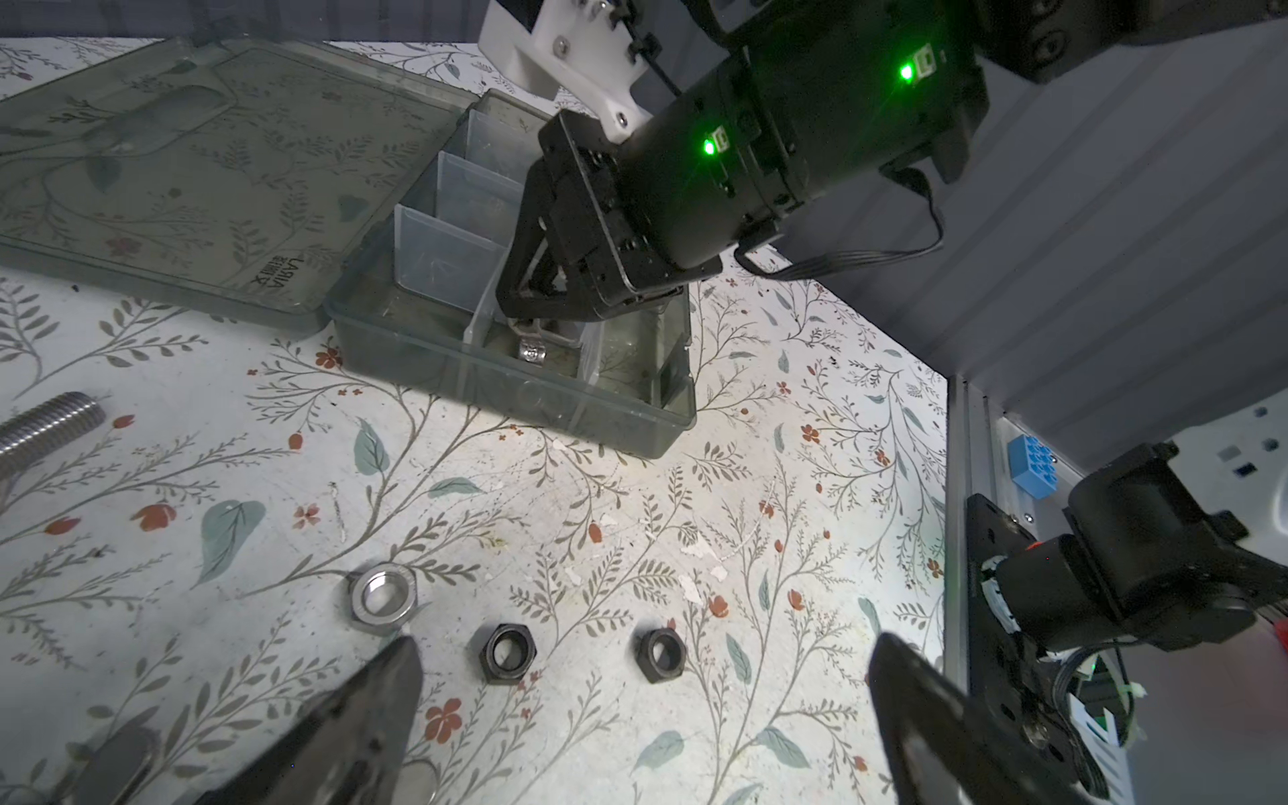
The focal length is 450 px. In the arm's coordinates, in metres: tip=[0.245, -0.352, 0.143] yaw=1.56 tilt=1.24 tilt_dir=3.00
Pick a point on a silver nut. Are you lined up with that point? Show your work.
Silver nut: pixel (382, 594)
Spot straight below the gripper: (524, 757)
Error right in the picture ≈ -0.070 m
Error up in the picture ≈ 0.048 m
Picture right, in the arm's axes = (cos(yaw), sin(yaw)) = (cos(1.56), sin(1.56)) = (0.011, 1.000)
Picture up, in the arm's axes = (-sin(yaw), cos(yaw)) = (-1.000, 0.011)
Move = error right × picture right + error up × picture up = -0.070 × (0.011, 1.000) + 0.048 × (-1.000, 0.011) = (-0.049, -0.069) m
New position = tip + move = (0.245, -0.352) + (-0.049, -0.069) = (0.196, -0.421) m
Distance to move = √((-0.049)² + (-0.069)²) = 0.085 m
Lined up (within 0.02 m)? 0.085 ≥ 0.02, so no
